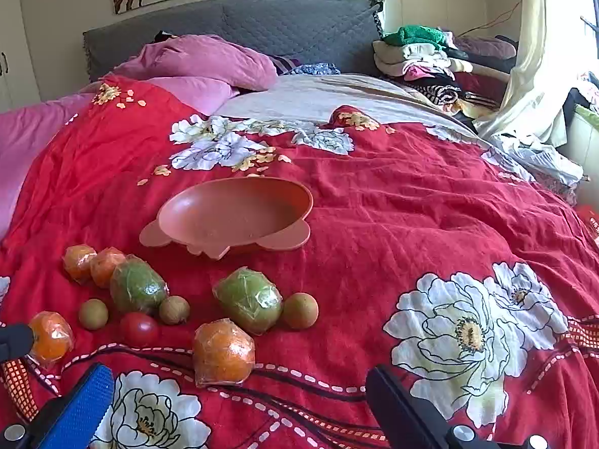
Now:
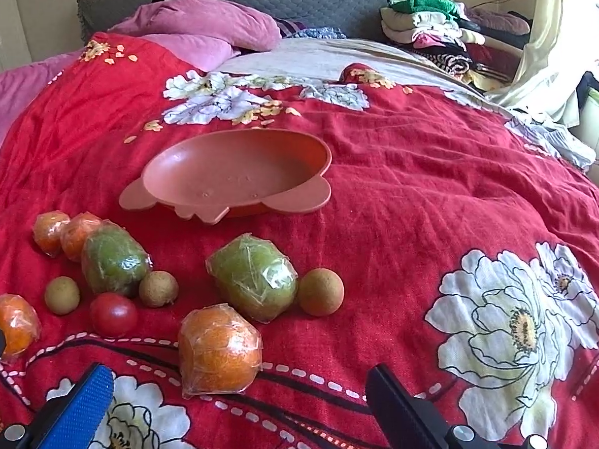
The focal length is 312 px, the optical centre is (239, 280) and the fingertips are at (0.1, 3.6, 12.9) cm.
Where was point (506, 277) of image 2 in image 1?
[457, 293]
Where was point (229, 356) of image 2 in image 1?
[230, 354]
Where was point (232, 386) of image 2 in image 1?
[233, 377]
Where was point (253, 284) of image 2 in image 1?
[248, 304]
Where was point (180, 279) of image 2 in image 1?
[192, 302]
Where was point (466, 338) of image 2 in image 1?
[416, 341]
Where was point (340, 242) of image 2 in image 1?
[317, 272]
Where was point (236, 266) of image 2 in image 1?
[235, 291]
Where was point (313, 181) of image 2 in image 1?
[297, 224]
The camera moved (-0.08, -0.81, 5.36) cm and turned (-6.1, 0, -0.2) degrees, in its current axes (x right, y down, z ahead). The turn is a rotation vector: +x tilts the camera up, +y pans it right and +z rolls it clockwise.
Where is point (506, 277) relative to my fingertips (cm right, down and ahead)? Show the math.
Match in image 1: (457, 293)
Lens distortion: too large to triangulate
Depth by eye ≈ 14.1 cm
Right of the camera ≈ 16.7 cm
Down from the camera ≈ -0.2 cm
From the fingertips = (right, down, depth) - fingertips = (16.7, -0.2, 14.1) - (0.1, 3.6, 12.9) = (16.6, -3.8, 1.2) cm
Between the fingers? no
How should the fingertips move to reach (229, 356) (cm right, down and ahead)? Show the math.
Match in image 1: (230, 354)
Lens distortion: small
Without the rotation = (230, 354) rotated by (6.1, 0, 0.2) degrees = (230, 320)
Parallax in y = 320 - 356 = -36 px
Pixels from centre = 320 - 280 = 40 px
Depth = (focal length · move down - pixels from centre · move ahead) / parallax = (312 · (-0.81) - 40 · 5.36) / (-36) = (-252.72 - 214.4) / (-36) = -467.12 / (-36) = 13.0 cm
Right of the camera = (x - centre x) · depth / focal length = (229 - 239) · 13.0 / 312 = -0.4 cm
Down from the camera = (y - centre y) · depth / focal length = (356 - 280) · 13.0 / 312 = 3.2 cm
From the fingertips = (right, down, depth) - fingertips = (-0.4, 3.2, 13.0) - (0.1, 3.6, 12.9) = (-0.5, -0.4, 0.1) cm
Between the fingers? yes
